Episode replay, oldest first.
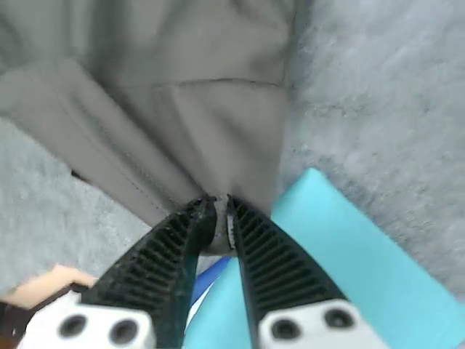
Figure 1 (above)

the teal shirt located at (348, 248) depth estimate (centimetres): 21.4
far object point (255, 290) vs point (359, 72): point (359, 72)
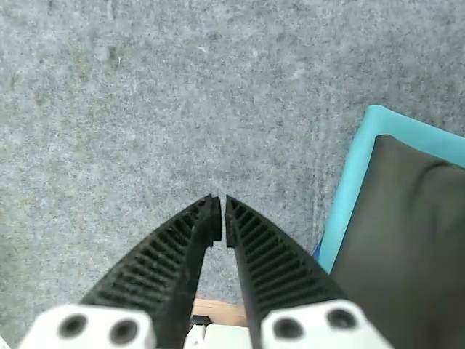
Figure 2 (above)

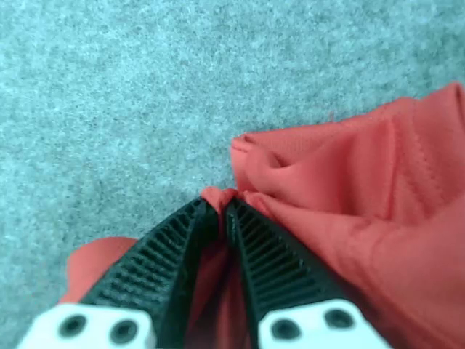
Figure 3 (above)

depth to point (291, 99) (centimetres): 12.5
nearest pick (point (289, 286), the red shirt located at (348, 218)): point (289, 286)
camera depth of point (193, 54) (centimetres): 13.2
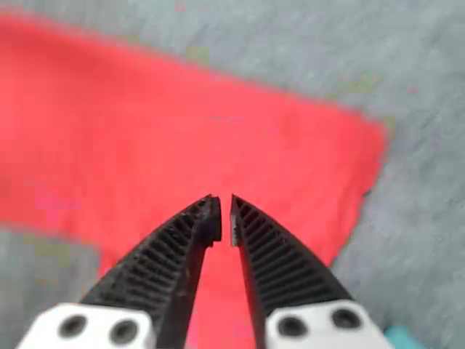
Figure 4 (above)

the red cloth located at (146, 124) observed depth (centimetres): 22.9
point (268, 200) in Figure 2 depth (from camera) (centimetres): 25.6
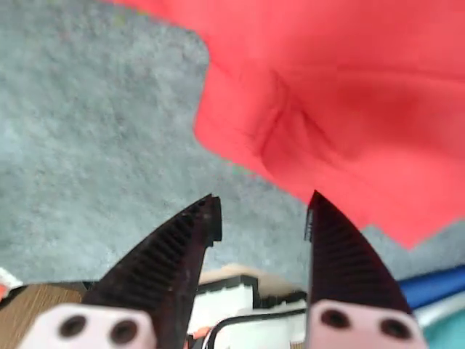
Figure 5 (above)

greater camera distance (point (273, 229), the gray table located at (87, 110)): point (273, 229)
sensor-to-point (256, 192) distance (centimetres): 16.6
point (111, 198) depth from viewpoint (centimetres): 17.4
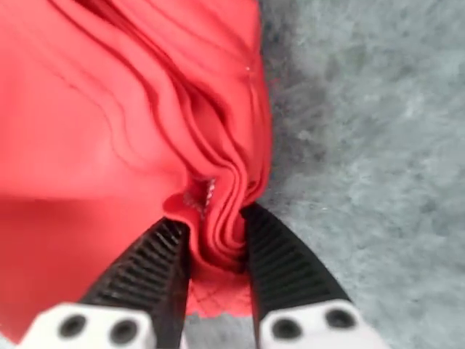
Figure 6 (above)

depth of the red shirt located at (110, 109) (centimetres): 12.2
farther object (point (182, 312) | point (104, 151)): point (104, 151)
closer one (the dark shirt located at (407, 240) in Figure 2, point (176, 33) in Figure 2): dark shirt located at (407, 240) in Figure 2
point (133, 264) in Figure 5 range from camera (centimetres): 9.6
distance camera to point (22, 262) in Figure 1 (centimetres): 26.6
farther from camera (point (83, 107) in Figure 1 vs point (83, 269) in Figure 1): point (83, 269) in Figure 1
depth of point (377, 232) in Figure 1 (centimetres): 21.6
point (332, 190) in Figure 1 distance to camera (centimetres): 20.7
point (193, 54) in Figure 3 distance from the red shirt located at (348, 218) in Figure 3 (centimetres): 8.5
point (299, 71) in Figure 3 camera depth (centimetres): 12.4
